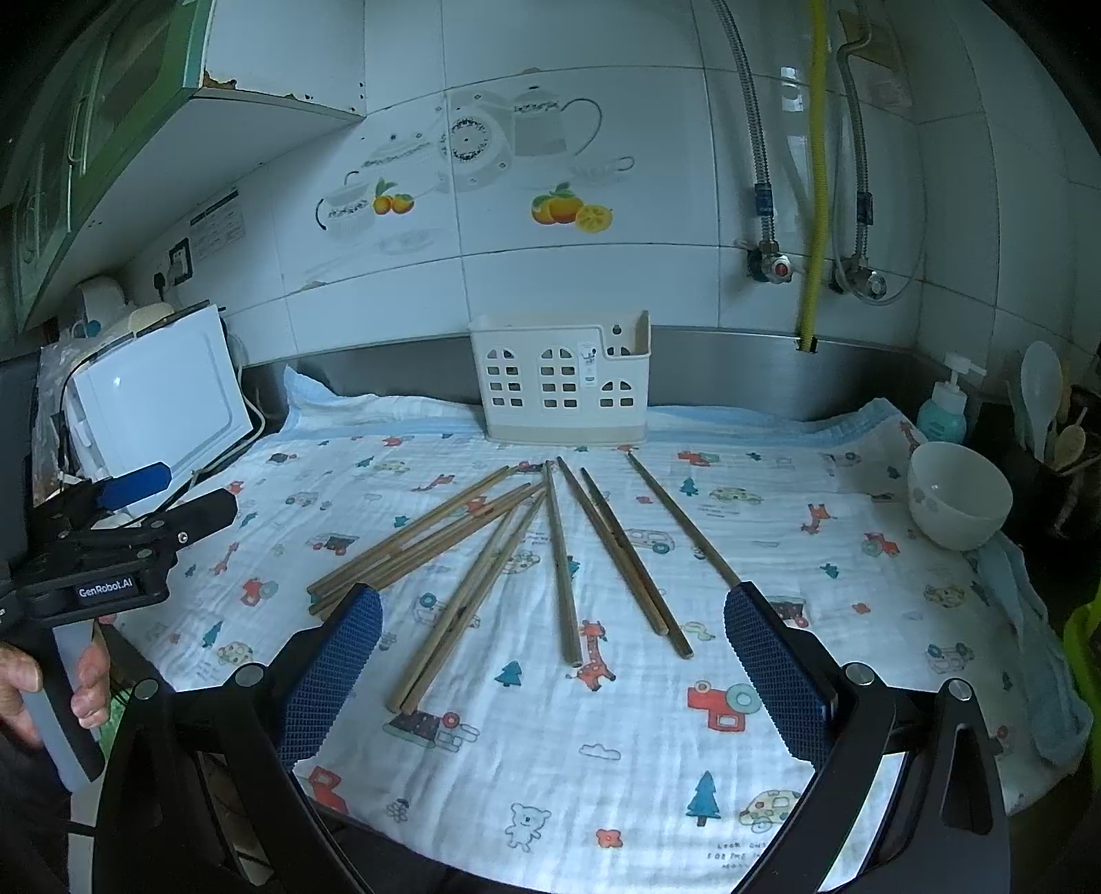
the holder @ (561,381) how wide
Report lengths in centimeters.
18.6cm
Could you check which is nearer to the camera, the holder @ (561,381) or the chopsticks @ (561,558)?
the chopsticks
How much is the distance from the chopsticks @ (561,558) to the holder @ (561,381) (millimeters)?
203mm
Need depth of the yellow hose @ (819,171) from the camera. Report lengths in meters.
0.322m
